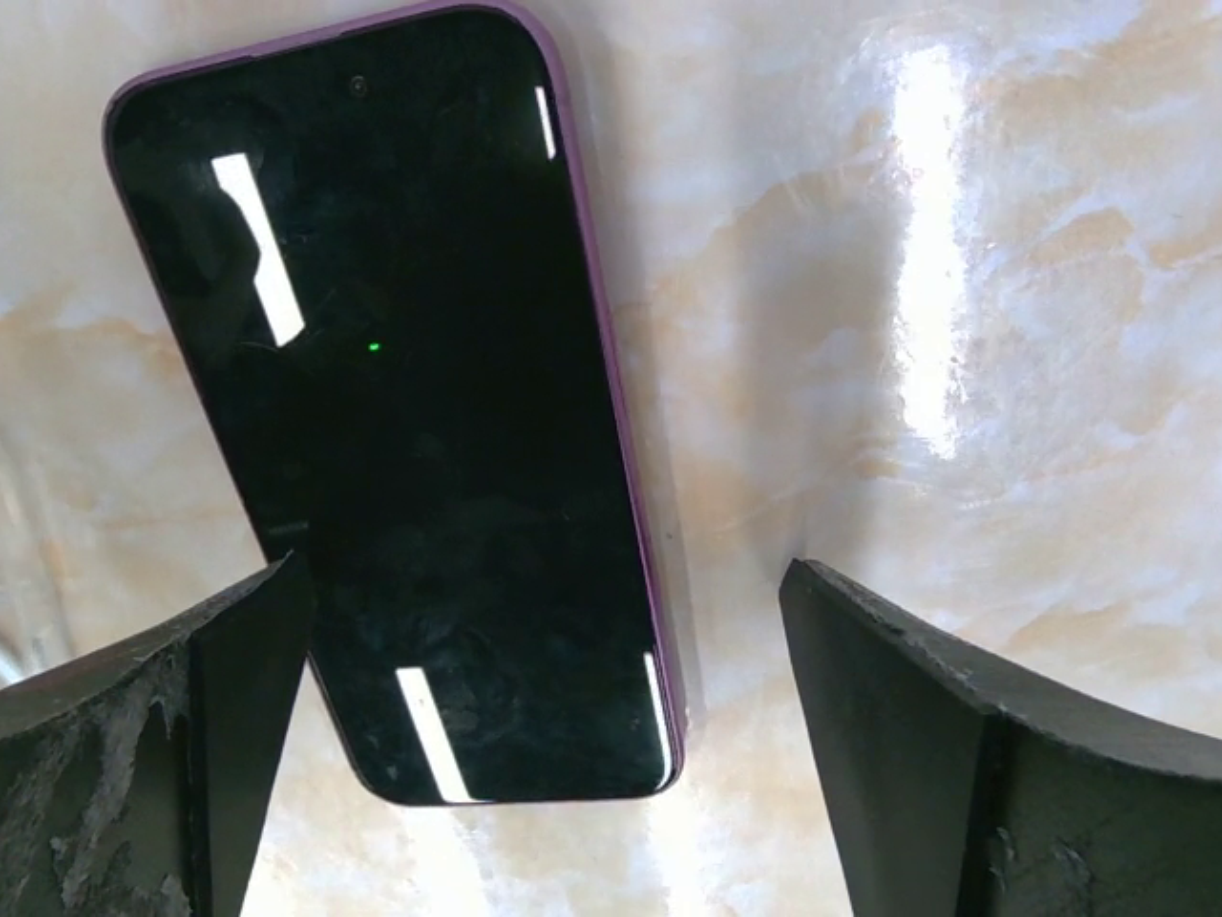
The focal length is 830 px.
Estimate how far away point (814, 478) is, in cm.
14.3
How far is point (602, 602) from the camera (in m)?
0.149
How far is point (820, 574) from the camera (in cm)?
13.6
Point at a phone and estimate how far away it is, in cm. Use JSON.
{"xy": [346, 161], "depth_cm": 12.1}
